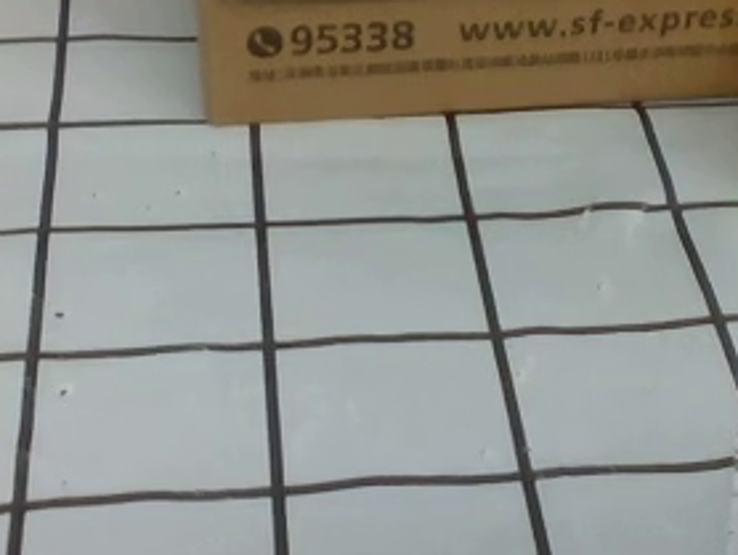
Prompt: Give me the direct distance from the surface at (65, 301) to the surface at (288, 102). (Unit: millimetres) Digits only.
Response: 79

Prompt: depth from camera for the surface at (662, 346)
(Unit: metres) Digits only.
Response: 0.34

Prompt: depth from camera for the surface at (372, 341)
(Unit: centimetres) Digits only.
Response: 34

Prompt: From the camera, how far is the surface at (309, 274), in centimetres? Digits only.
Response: 35

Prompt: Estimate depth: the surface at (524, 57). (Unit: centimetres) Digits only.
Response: 39

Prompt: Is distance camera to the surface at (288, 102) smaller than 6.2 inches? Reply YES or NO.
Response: NO

